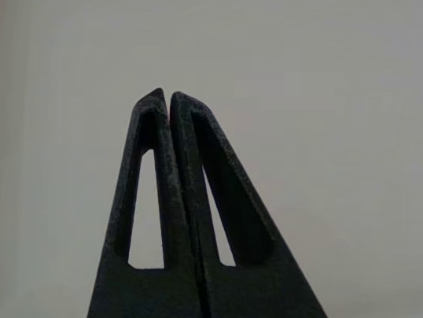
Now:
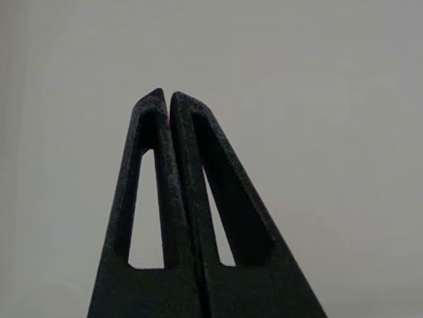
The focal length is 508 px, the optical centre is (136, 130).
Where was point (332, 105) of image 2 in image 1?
[332, 107]
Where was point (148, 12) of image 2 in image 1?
[149, 14]
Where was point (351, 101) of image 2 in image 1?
[350, 103]
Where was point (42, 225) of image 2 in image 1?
[43, 226]
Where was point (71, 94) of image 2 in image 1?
[73, 95]
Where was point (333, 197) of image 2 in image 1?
[333, 198]
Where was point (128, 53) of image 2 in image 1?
[129, 55]
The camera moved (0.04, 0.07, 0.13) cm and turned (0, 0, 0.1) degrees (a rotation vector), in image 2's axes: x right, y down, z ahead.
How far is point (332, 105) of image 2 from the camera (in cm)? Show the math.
Match in image 1: (332, 107)
Lens distortion: small
Without the rotation = (332, 107) rotated by (0, 0, -0.1) degrees = (332, 107)
Shift in y = 107 − 105 = 2 px, too small to triangulate
Depth by eye ≈ 23.7 cm
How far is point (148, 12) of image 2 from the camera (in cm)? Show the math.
Match in image 1: (149, 14)
Lens distortion: small
Without the rotation = (149, 14) rotated by (0, 0, -0.1) degrees = (149, 14)
Shift in y = 14 − 12 = 2 px, too small to triangulate
Depth by eye ≈ 28.7 cm
